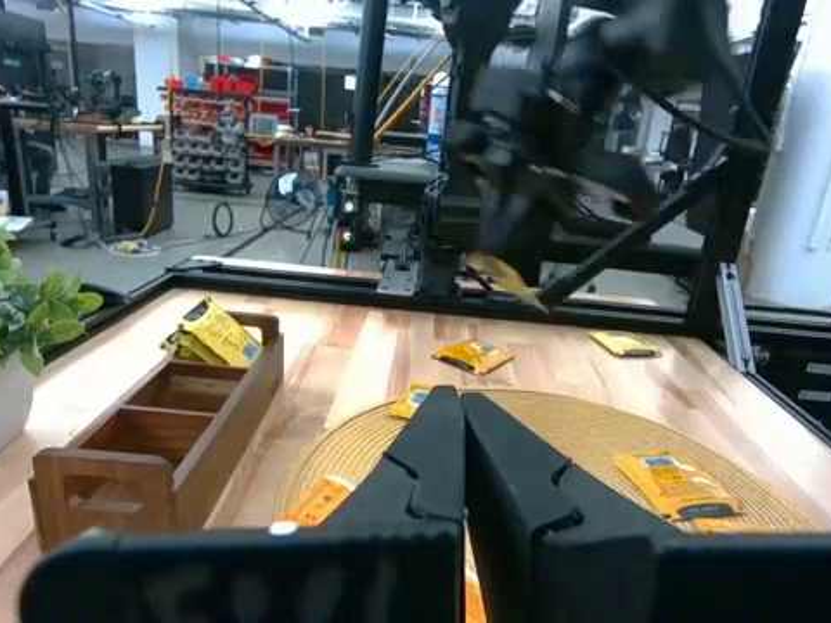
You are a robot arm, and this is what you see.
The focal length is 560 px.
**Question:** Suppose a hand presses on the camera-view left side of the yellow tea packet @ 208,322 and shoves it sideways; will the yellow tea packet @ 208,322 go away from the gripper or toward the gripper?
**Answer:** Toward the gripper

**Question:** To tow the yellow tea packet @ 208,322 further from the centre of the photo, which side of it should the rope be tied to, right or left?
**Answer:** Left

